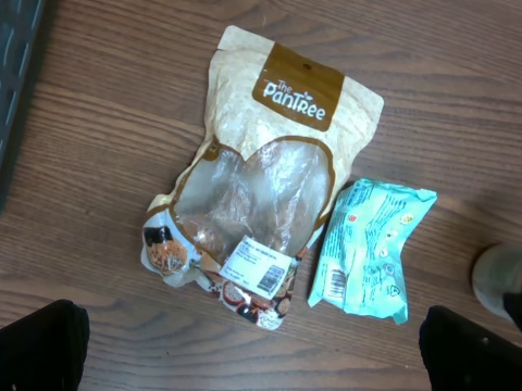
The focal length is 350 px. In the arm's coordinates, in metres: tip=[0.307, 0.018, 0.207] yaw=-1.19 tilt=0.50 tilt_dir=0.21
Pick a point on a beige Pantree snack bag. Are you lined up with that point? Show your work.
Beige Pantree snack bag: at (232, 228)
Where the gripper would land: (227, 247)
Offset right in the image ≈ 0.003 m
Offset up in the image ≈ 0.015 m
Image right, in the arm's axes = (cos(yaw), sin(yaw)) = (cos(-1.19), sin(-1.19)) = (0.372, -0.928)
Image up, in the arm's axes = (-sin(yaw), cos(yaw)) = (0.928, 0.372)
Move = offset right × image right + offset up × image up = 0.003 × (0.372, -0.928) + 0.015 × (0.928, 0.372) = (0.015, 0.003) m
New position = tip + move = (0.307, 0.018) + (0.015, 0.003) = (0.322, 0.021) m
Length of the move = √(0.015² + 0.003²) = 0.015 m
Lined up (within 0.02 m)? 0.015 < 0.02, so yes
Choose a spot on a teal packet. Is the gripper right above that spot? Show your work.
Teal packet: at (378, 212)
Where the gripper would land: (227, 247)
Offset right in the image ≈ 0.121 m
Offset up in the image ≈ 0.029 m
Image right, in the arm's axes = (cos(yaw), sin(yaw)) = (cos(-1.19), sin(-1.19)) = (0.372, -0.928)
Image up, in the arm's axes = (-sin(yaw), cos(yaw)) = (0.928, 0.372)
Move = offset right × image right + offset up × image up = 0.121 × (0.372, -0.928) + 0.029 × (0.928, 0.372) = (0.072, -0.101) m
New position = tip + move = (0.307, 0.018) + (0.072, -0.101) = (0.379, -0.083) m
Length of the move = √(0.072² + (-0.101)²) = 0.124 m
Lined up (within 0.02 m)? 0.124 ≥ 0.02, so no
